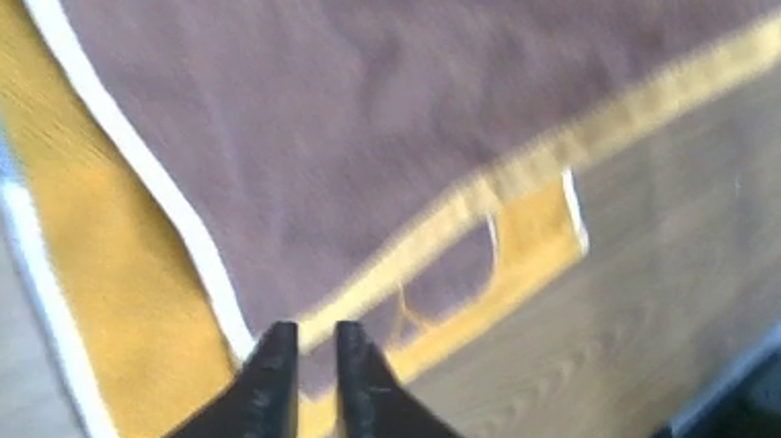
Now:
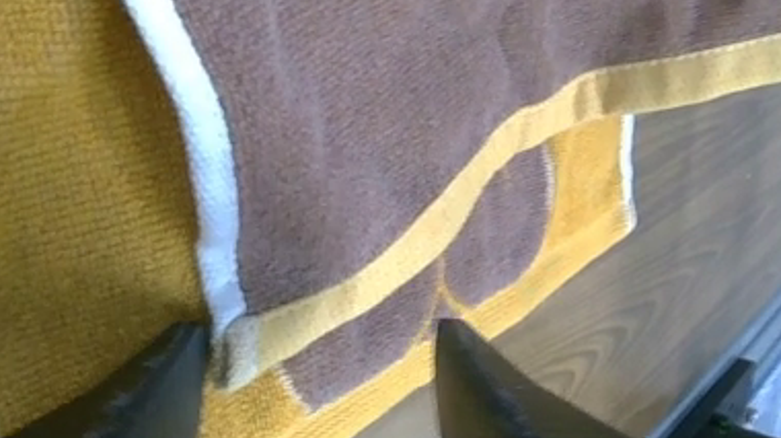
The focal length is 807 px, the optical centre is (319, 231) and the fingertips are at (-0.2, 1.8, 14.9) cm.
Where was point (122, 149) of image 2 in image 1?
[162, 259]
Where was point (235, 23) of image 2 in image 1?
[209, 180]
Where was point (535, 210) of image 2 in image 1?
[483, 246]
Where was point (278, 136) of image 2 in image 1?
[245, 237]
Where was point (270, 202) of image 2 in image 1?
[250, 273]
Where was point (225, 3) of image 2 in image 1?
[206, 170]
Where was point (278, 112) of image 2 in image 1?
[243, 223]
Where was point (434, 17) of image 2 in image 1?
[360, 136]
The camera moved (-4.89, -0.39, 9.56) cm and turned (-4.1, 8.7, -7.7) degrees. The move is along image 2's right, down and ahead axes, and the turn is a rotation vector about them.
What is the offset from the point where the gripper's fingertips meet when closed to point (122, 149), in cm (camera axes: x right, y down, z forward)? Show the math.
Same point in image 1: (162, 259)
Lens distortion: small
With the camera's turn undone = (162, 259) rotated by (4.1, -8.7, 7.7) degrees = (31, 171)
Disparity in x = 31 - 122 = -91 px
Pixels from centre = 31 - 319 = -288 px
Depth = (focal length * move right - pixels from centre * move ahead) / disparity = (807 * (-4.89) - (-288) * 9.56) / (-91) = (-3946.23 - (-2753.28)) / (-91) = -1192.95 / (-91) = 13.1 cm
Right of the camera = (x - centre x) * depth / focal length = (122 - 319) * 13.1 / 807 = -3.2 cm
Down from the camera = (y - centre y) * depth / focal length = (149 - 231) * 13.1 / 807 = -1.3 cm
Offset = (right, down, depth) - fingertips = (-3.2, -1.3, 13.1) - (-0.2, 1.8, 14.9) = (-3.0, -3.1, -1.8) cm
Between the fingers? no
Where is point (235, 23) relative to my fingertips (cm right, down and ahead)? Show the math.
Same point in image 1: (209, 180)
Lens distortion: small
With the camera's turn undone = (209, 180) rotated by (4.1, -8.7, 7.7) degrees = (92, 96)
Disparity in x = 92 - 235 = -143 px
Pixels from centre = 92 - 319 = -227 px
Depth = (focal length * move right - pixels from centre * move ahead) / disparity = (807 * (-4.89) - (-227) * 9.56) / (-143) = (-3946.23 - (-2170.12)) / (-143) = -1776.11 / (-143) = 12.4 cm
Right of the camera = (x - centre x) * depth / focal length = (235 - 319) * 12.4 / 807 = -1.3 cm
Down from the camera = (y - centre y) * depth / focal length = (23 - 231) * 12.4 / 807 = -3.2 cm
Offset = (right, down, depth) - fingertips = (-1.3, -3.2, 12.4) - (-0.2, 1.8, 14.9) = (-1.1, -5.0, -2.5) cm
Between the fingers? no
